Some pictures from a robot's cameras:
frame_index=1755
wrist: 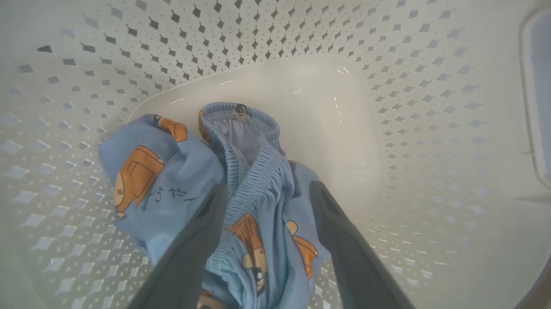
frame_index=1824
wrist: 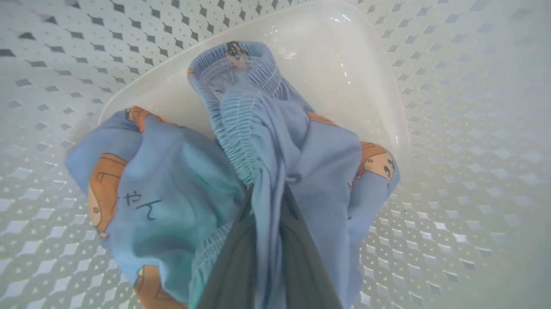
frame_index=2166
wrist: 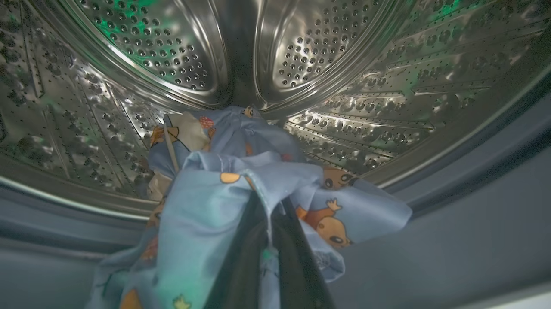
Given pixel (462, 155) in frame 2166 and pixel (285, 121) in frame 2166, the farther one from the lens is pixel (285, 121) in frame 2166.
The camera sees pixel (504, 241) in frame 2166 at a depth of 3.7 inches.
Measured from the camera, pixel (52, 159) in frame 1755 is 5.1 inches away.
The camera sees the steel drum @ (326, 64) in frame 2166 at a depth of 14.8 inches.
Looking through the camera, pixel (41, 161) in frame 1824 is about 5.7 inches away.
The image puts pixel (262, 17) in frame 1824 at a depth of 7.9 inches.
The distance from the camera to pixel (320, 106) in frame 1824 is 8.8 inches.
